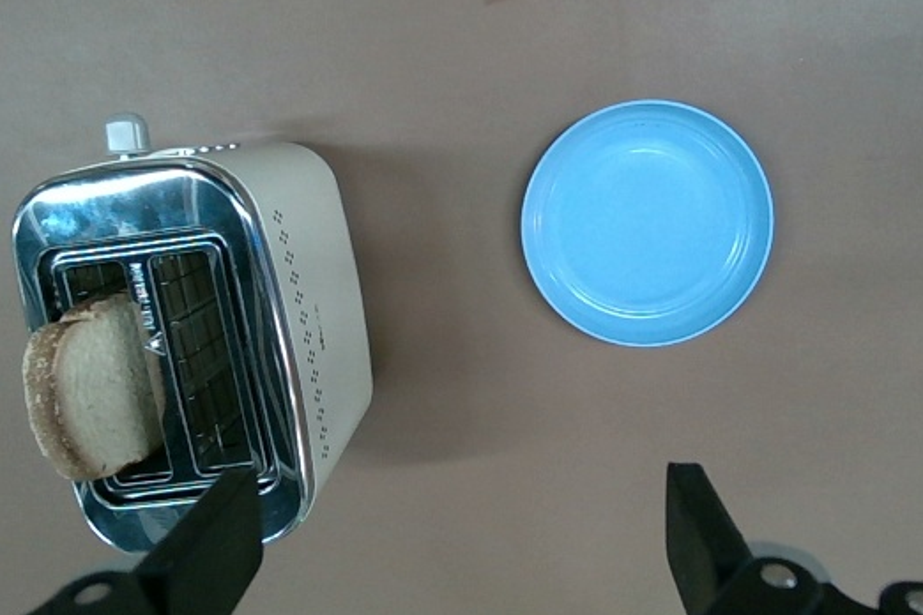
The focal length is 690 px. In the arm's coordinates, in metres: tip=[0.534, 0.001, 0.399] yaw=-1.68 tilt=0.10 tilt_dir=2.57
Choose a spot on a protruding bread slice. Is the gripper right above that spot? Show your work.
Protruding bread slice: at (91, 375)
Going straight down, the gripper lands at: (521, 209)
Gap right in the image ≈ -0.237 m
Gap up in the image ≈ -0.060 m
Image right, in the arm's axes = (cos(yaw), sin(yaw)) = (cos(-1.68), sin(-1.68)) = (-0.109, -0.994)
Image up, in the arm's axes = (-sin(yaw), cos(yaw)) = (0.994, -0.109)
Move = gap right · image right + gap up · image up = -0.237 · (-0.109, -0.994) + (-0.060) · (0.994, -0.109) = (-0.034, 0.242) m
Target = tip + move = (0.534, 0.001) + (-0.034, 0.242) = (0.500, 0.243) m
Distance to move = √((-0.034)² + 0.242²) = 0.244 m
Lined up (within 0.02 m)? 0.244 ≥ 0.02, so no
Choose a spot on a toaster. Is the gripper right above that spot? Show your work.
Toaster: at (225, 237)
Going straight down, the gripper lands at: (521, 209)
Gap right in the image ≈ -0.163 m
Gap up in the image ≈ 0.013 m, ignoring height (the point only appears below the landing spot because of the viewpoint)
Image right, in the arm's axes = (cos(yaw), sin(yaw)) = (cos(-1.68), sin(-1.68)) = (-0.109, -0.994)
Image up, in the arm's axes = (-sin(yaw), cos(yaw)) = (0.994, -0.109)
Move = gap right · image right + gap up · image up = -0.163 · (-0.109, -0.994) + 0.013 · (0.994, -0.109) = (0.031, 0.161) m
Target = tip + move = (0.534, 0.001) + (0.031, 0.161) = (0.565, 0.162) m
Distance to move = √(0.031² + 0.161²) = 0.164 m
Lined up (within 0.02 m)? 0.164 ≥ 0.02, so no
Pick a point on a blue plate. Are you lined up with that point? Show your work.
Blue plate: at (649, 202)
Going straight down, the gripper lands at: (521, 209)
Gap right in the image ≈ 0.103 m
Gap up in the image ≈ 0.001 m
Image right, in the arm's axes = (cos(yaw), sin(yaw)) = (cos(-1.68), sin(-1.68)) = (-0.109, -0.994)
Image up, in the arm's axes = (-sin(yaw), cos(yaw)) = (0.994, -0.109)
Move = gap right · image right + gap up · image up = 0.103 · (-0.109, -0.994) + 0.001 · (0.994, -0.109) = (-0.010, -0.102) m
Target = tip + move = (0.534, 0.001) + (-0.010, -0.102) = (0.524, -0.101) m
Distance to move = √((-0.010)² + (-0.102)²) = 0.102 m
Lined up (within 0.02 m)? 0.102 ≥ 0.02, so no
